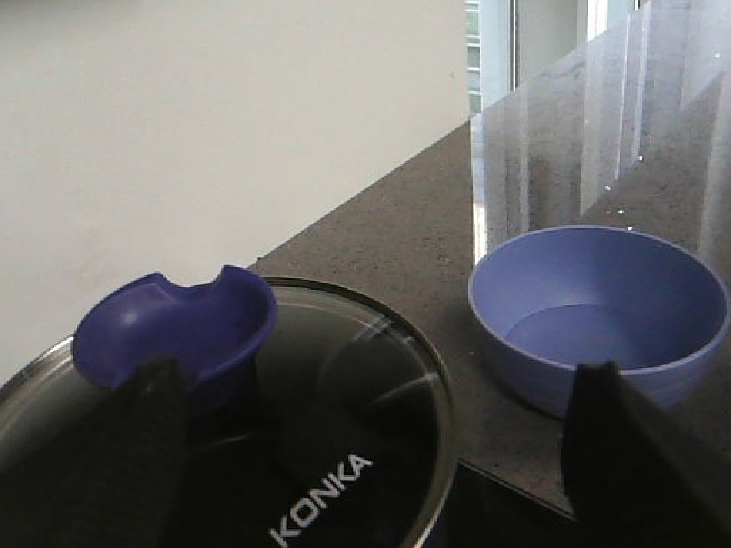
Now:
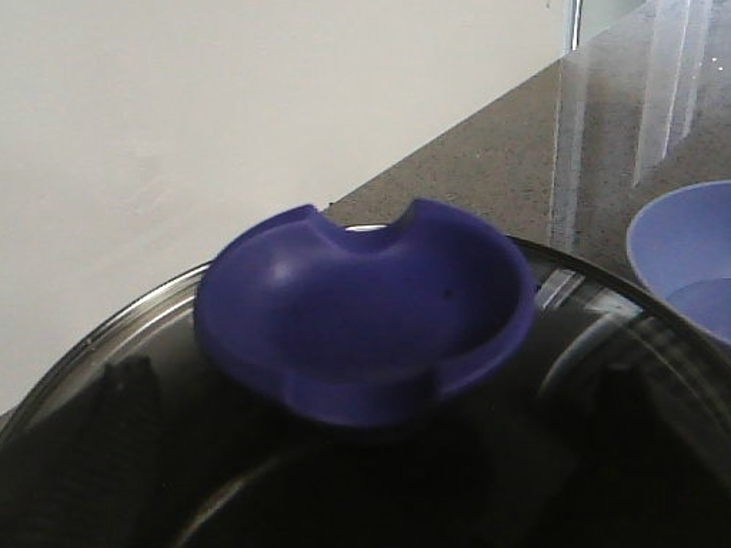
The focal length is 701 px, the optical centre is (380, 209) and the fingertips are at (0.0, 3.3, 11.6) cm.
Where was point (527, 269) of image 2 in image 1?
[273, 306]
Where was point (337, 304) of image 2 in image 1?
[168, 335]
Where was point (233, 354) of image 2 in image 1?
[93, 369]
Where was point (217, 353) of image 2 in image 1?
[84, 369]
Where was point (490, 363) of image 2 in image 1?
[229, 361]
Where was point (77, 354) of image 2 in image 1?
[17, 381]
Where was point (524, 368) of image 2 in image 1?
[303, 369]
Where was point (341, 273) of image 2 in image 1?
[174, 315]
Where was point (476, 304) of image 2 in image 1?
[246, 329]
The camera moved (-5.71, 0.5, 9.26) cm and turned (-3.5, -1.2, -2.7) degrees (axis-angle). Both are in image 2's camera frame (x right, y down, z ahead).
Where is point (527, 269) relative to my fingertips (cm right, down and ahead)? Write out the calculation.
Match in image 1: (273, 306)
Lens distortion: small
With the camera's turn undone = (273, 306) rotated by (3.5, 1.2, 2.7) degrees = (285, 258)
Parallax in x = 285 - 527 = -242 px
Pixels from centre = 285 - 380 = -95 px
Depth = (focal length × move right - pixels from centre × move ahead) / parallax = (701 × (-5.71) - (-95) × 9.26) / (-242) = (-4002.71 - (-879.7)) / (-242) = -3123.01 / (-242) = 12.9 cm
Right of the camera = (x - centre x) × depth / focal length = (527 - 380) × 12.9 / 701 = 2.7 cm
Down from the camera = (y - centre y) × depth / focal length = (269 - 209) × 12.9 / 701 = 1.1 cm
From the fingertips = (right, down, depth) - fingertips = (2.7, 1.1, 12.9) - (0.0, 3.3, 11.6) = (2.7, -2.2, 1.3) cm
Between the fingers? no
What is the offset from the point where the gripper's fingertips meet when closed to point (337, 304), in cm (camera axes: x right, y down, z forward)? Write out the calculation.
Match in image 1: (168, 335)
Lens distortion: small
With the camera's turn undone = (168, 335) rotated by (3.5, 1.2, 2.7) degrees = (181, 281)
Parallax in x = 181 - 337 = -156 px
Pixels from centre = 181 - 380 = -199 px
Depth = (focal length × move right - pixels from centre × move ahead) / parallax = (701 × (-5.71) - (-199) × 9.26) / (-156) = (-4002.71 - (-1842.74)) / (-156) = -2159.97 / (-156) = 13.8 cm
Right of the camera = (x - centre x) × depth / focal length = (337 - 380) × 13.8 / 701 = -0.8 cm
Down from the camera = (y - centre y) × depth / focal length = (304 - 209) × 13.8 / 701 = 1.9 cm
From the fingertips = (right, down, depth) - fingertips = (-0.8, 1.9, 13.8) - (0.0, 3.3, 11.6) = (-0.8, -1.4, 2.2) cm
Between the fingers? no
